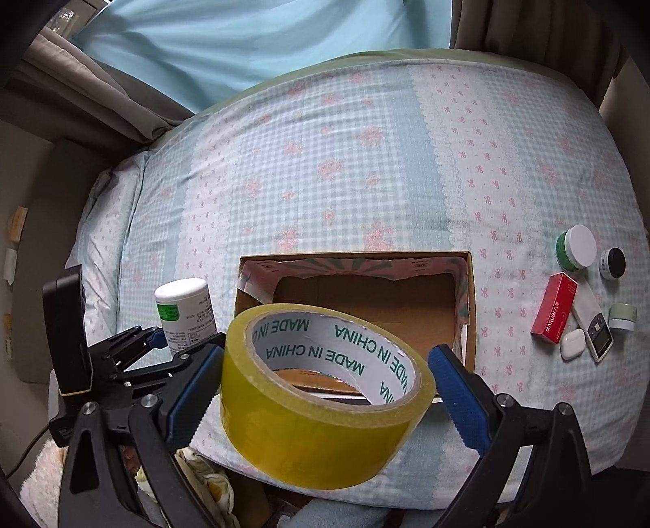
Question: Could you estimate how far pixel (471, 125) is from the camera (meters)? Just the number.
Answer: 0.351

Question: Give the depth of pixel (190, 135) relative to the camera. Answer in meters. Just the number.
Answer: 0.608

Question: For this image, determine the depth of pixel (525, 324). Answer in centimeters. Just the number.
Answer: 28.7

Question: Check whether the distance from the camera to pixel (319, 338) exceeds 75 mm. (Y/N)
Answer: Y

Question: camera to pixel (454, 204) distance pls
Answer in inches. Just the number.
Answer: 13.8

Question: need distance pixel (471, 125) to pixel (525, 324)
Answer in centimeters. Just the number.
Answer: 37.1

